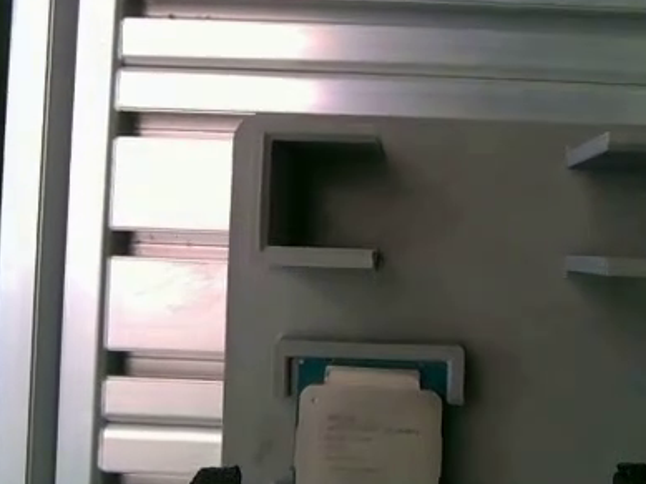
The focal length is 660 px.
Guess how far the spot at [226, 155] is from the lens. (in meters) about 0.222 m
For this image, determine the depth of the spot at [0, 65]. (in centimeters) about 111.0 cm
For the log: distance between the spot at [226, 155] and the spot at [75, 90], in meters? about 0.055 m
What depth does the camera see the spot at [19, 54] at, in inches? about 8.9 in
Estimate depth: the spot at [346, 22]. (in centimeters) about 22.0 cm
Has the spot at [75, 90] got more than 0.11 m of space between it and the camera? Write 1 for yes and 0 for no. 1
